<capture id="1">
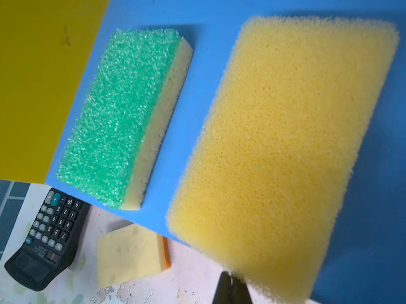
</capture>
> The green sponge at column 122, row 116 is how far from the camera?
About 149 mm
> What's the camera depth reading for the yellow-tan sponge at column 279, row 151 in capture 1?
About 84 mm
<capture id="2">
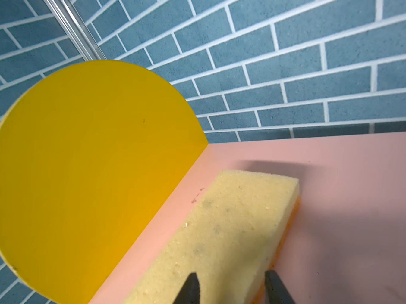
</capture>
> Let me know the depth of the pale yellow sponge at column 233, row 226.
About 127 mm
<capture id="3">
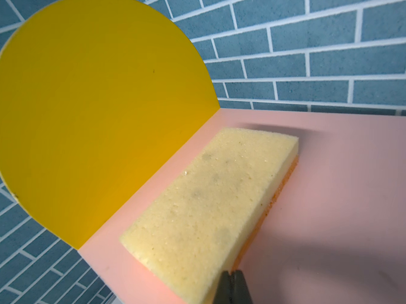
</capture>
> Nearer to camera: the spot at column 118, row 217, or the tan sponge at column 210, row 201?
The tan sponge at column 210, row 201
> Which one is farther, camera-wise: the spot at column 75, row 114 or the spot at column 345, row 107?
The spot at column 345, row 107
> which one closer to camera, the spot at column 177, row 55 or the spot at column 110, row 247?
The spot at column 110, row 247
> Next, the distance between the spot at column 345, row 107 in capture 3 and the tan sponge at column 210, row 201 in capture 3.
About 301 mm
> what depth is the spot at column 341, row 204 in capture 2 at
About 126 mm
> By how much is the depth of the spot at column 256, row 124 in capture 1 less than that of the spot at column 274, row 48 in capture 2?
214 mm
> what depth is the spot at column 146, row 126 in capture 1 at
About 140 mm
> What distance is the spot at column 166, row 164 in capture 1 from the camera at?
About 145 mm
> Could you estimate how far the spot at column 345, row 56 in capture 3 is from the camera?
About 266 mm
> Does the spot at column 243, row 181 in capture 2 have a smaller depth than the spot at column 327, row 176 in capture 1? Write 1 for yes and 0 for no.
0
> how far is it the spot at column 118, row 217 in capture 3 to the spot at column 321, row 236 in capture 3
About 157 mm
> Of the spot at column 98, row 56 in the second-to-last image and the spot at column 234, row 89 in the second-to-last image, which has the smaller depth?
The spot at column 234, row 89 in the second-to-last image
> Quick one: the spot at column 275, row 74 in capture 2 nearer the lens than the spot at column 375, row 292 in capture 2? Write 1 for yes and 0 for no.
0
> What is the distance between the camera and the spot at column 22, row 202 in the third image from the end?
About 556 mm
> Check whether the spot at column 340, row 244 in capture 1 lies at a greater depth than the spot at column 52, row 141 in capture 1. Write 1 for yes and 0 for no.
0
